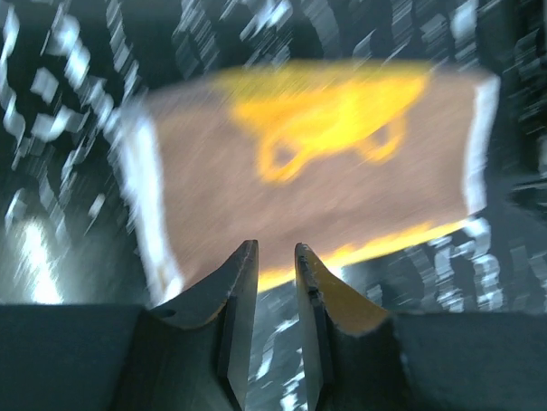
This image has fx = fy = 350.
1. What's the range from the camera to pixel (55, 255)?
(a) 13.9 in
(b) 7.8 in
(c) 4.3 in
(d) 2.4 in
(b)
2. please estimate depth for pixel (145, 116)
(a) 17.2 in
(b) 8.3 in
(b)
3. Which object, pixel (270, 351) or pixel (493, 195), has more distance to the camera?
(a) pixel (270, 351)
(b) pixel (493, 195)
(b)
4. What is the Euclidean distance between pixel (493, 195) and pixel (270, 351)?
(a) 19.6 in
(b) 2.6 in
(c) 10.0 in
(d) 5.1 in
(c)
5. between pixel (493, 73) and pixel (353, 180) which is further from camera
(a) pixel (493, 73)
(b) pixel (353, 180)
(a)
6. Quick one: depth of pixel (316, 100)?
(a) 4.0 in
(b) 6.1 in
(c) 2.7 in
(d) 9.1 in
(d)
